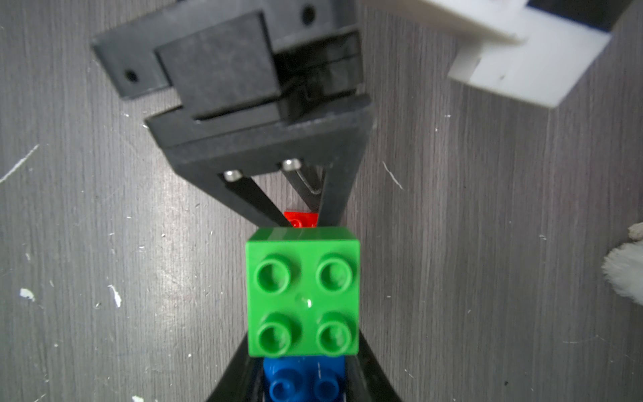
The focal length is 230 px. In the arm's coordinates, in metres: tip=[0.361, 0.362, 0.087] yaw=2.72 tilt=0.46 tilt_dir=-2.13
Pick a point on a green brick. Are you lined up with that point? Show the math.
Green brick: at (301, 290)
Where the gripper would land: (313, 331)
Offset right in the image ≈ -0.006 m
Offset up in the image ≈ 0.026 m
Image right, in the arm's axes = (cos(yaw), sin(yaw)) = (cos(2.72), sin(2.72)) = (-0.912, 0.409)
Image up, in the arm's axes = (-sin(yaw), cos(yaw)) = (-0.409, -0.912)
Move = offset right × image right + offset up × image up = -0.006 × (-0.912, 0.409) + 0.026 × (-0.409, -0.912) = (-0.005, -0.026) m
Target = tip + move = (0.361, 0.362) + (-0.005, -0.026) = (0.356, 0.336) m
Length of the move = √((-0.005)² + (-0.026)²) = 0.026 m
Lined up (within 0.02 m)? 0.026 ≥ 0.02, so no
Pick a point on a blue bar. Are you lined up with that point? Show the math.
Blue bar: at (302, 379)
Where the gripper would land: (313, 331)
Offset right in the image ≈ -0.005 m
Offset up in the image ≈ -0.008 m
Image right, in the arm's axes = (cos(yaw), sin(yaw)) = (cos(2.72), sin(2.72)) = (-0.912, 0.409)
Image up, in the arm's axes = (-sin(yaw), cos(yaw)) = (-0.409, -0.912)
Move = offset right × image right + offset up × image up = -0.005 × (-0.912, 0.409) + (-0.008) × (-0.409, -0.912) = (0.008, 0.005) m
Target = tip + move = (0.361, 0.362) + (0.008, 0.005) = (0.369, 0.367) m
Length of the move = √(0.008² + 0.005²) = 0.009 m
Lined up (within 0.02 m)? 0.009 < 0.02, so yes
